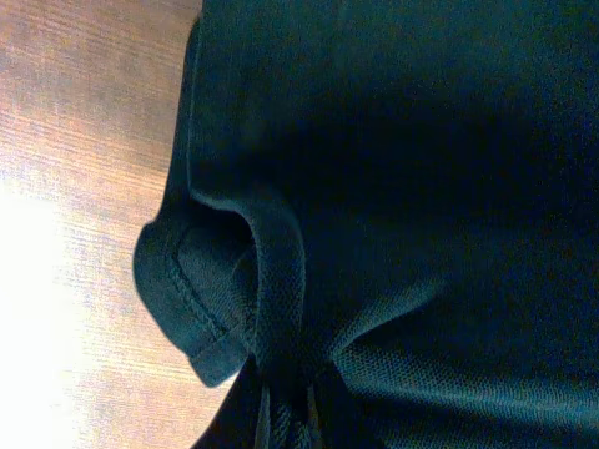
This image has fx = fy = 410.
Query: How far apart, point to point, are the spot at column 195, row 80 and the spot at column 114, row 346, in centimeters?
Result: 14cm
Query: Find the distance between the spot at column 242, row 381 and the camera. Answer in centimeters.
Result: 7cm
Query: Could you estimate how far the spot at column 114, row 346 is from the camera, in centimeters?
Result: 21cm
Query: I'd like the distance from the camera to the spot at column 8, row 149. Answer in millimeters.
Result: 176mm
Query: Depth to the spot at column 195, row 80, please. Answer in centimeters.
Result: 17cm
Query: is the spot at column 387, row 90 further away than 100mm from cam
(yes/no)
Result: Yes
